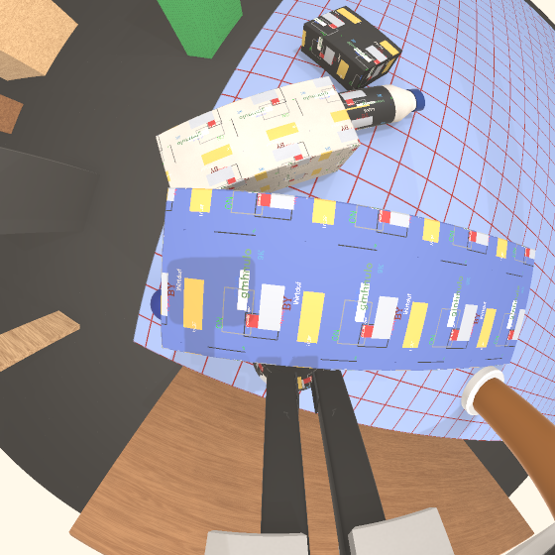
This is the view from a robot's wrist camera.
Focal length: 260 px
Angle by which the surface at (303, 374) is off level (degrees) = 88
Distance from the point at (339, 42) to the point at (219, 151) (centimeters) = 19.6
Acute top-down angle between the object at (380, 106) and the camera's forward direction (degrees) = 65
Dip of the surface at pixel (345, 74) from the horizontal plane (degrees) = 90
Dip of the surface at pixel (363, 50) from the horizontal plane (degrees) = 0
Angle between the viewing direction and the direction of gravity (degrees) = 9
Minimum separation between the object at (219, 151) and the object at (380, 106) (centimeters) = 0.5
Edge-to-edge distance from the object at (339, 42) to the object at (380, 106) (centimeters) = 0.7
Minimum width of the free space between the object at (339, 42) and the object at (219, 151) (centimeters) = 6.3
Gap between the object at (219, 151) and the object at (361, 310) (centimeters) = 0.8
